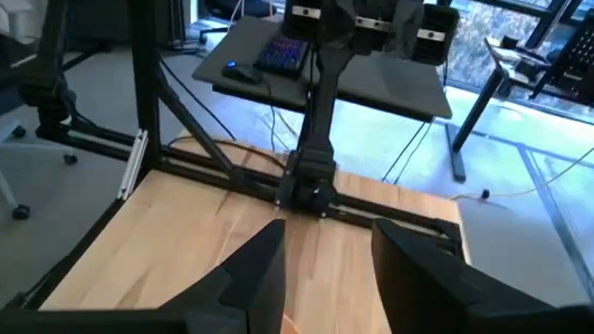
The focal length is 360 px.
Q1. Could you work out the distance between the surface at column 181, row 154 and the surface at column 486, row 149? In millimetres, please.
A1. Close to 2813 millimetres.

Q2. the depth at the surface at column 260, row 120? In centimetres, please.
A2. Roughly 261.8 centimetres.

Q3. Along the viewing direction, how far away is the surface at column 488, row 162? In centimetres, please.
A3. About 285.0 centimetres from the camera.

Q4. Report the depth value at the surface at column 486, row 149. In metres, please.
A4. Estimated at 3.003 metres.

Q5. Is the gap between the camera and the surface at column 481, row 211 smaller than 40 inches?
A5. No

